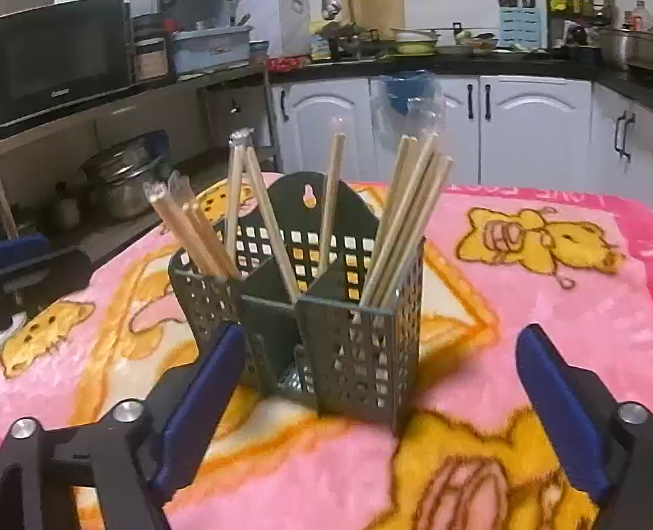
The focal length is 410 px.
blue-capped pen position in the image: Not in this picture
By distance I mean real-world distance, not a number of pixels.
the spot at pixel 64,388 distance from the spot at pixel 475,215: 55.8 cm
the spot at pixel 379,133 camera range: 148.6 cm
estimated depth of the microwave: 70.4 cm
